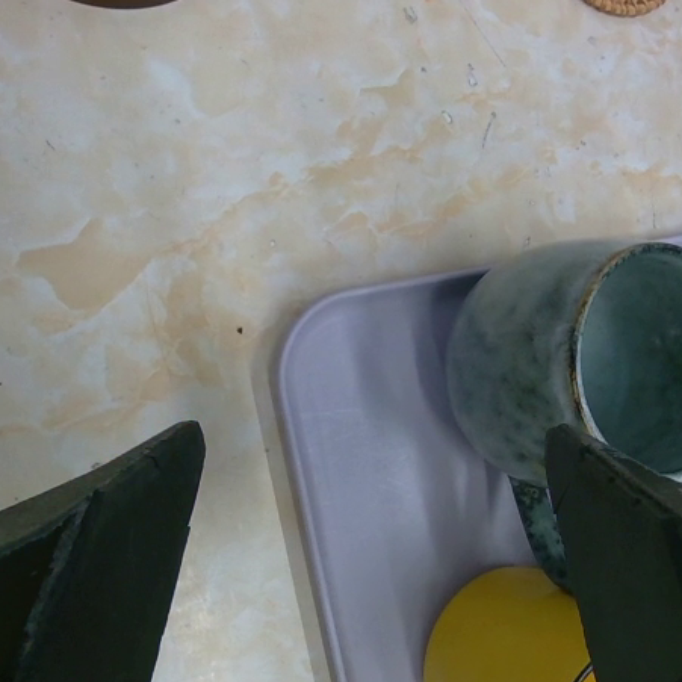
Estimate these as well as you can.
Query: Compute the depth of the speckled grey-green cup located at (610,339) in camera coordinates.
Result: 25.4 centimeters
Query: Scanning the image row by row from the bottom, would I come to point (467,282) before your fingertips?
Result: no
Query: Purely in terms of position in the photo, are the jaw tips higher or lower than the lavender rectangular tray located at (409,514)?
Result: higher
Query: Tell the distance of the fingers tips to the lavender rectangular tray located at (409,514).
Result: 11.1 centimeters
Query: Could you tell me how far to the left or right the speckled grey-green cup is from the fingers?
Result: right 10.2 centimeters
